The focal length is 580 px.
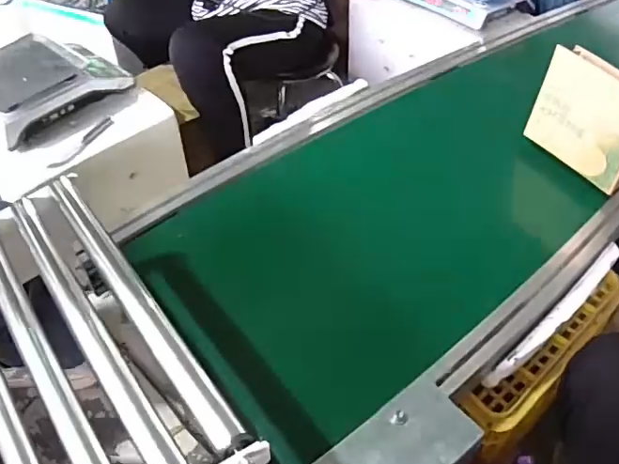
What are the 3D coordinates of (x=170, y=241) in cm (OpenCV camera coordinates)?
(-20.1, 1.2, 82.7)

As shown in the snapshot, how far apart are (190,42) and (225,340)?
0.709 m

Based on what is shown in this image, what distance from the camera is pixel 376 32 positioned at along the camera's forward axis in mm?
1584

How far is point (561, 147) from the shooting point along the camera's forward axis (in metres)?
0.881

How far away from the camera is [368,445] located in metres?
0.574

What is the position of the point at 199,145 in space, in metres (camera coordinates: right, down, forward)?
(-0.238, -0.196, 1.260)

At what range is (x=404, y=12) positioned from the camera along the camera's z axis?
1.475 m

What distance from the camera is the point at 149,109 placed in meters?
1.172

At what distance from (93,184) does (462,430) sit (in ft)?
2.793

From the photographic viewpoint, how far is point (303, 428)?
23.85 inches

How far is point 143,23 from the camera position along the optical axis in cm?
141.2

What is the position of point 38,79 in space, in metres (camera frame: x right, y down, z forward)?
(-0.556, -0.346, 1.111)

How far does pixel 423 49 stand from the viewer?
58.33 inches

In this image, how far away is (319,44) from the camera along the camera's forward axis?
1608 millimetres
